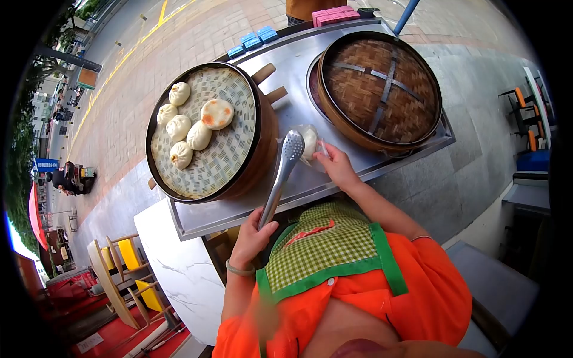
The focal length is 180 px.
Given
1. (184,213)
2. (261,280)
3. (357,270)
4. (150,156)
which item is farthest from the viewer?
(184,213)

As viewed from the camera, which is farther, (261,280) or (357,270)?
(261,280)

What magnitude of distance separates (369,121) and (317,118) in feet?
0.606

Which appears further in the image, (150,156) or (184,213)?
(184,213)

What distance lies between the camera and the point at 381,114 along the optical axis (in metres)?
0.452

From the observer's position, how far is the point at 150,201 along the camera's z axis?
171.5 cm

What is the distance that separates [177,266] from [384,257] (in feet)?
3.580

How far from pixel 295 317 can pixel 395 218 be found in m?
0.327

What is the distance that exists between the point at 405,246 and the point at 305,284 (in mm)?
176

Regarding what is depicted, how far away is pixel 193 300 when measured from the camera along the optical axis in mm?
857

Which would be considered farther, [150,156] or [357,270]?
[150,156]

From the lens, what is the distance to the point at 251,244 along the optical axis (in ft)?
1.195

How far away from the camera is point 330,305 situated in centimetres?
19.1

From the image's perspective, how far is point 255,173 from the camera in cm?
52.8

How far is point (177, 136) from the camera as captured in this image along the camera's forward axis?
0.484 metres

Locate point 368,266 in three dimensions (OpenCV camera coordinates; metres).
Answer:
(0.120, 0.123, 0.219)

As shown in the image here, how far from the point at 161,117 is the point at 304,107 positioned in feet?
1.591

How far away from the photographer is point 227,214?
679 millimetres

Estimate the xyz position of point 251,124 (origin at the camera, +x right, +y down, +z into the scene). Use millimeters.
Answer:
(-87, -144, 463)

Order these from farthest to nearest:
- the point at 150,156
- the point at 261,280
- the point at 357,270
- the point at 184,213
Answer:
the point at 184,213 → the point at 150,156 → the point at 261,280 → the point at 357,270

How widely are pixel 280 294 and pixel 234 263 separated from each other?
0.548 feet

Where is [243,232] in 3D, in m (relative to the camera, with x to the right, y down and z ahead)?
(-0.087, 0.115, 0.378)

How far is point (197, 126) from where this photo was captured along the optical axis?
1.485 ft
